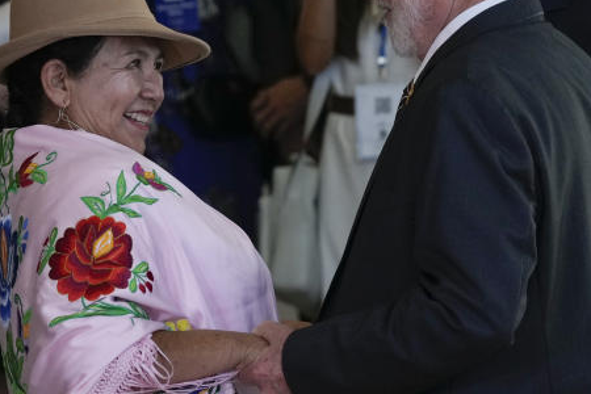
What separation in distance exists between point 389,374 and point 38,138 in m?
1.04

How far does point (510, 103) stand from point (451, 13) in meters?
0.35

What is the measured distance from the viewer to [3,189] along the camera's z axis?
5.17 metres

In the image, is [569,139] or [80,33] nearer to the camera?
[569,139]

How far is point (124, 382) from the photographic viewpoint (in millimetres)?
4739

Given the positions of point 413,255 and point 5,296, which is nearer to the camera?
point 413,255

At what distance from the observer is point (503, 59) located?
168 inches

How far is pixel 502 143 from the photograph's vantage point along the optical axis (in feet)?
13.6

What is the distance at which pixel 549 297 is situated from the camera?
14.1 feet

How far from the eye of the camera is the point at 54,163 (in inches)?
197

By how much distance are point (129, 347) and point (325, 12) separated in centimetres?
461

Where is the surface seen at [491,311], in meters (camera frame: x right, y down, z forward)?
(0.24, 0.14, 4.11)

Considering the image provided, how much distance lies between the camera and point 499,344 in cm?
416

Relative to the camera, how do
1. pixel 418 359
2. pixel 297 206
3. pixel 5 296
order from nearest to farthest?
pixel 418 359, pixel 5 296, pixel 297 206

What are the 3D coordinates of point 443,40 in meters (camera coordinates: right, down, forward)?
(0.20, -0.21, 4.46)

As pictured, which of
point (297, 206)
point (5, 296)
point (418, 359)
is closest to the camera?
point (418, 359)

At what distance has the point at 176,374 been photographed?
4.74 meters

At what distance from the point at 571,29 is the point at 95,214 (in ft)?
2.97

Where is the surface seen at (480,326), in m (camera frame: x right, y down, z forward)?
(0.23, 0.16, 4.11)

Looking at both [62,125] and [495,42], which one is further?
[62,125]

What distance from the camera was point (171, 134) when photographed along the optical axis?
9.82 metres

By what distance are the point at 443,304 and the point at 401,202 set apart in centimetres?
23

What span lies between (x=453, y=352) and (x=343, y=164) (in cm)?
516
